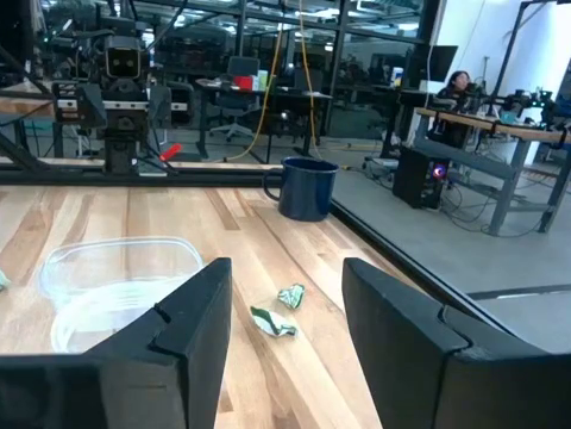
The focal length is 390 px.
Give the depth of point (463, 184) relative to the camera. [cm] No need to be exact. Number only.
334
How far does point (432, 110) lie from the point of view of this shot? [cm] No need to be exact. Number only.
346
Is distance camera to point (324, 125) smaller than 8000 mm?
yes
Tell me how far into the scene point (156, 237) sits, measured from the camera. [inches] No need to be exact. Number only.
21
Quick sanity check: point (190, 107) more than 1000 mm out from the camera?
no
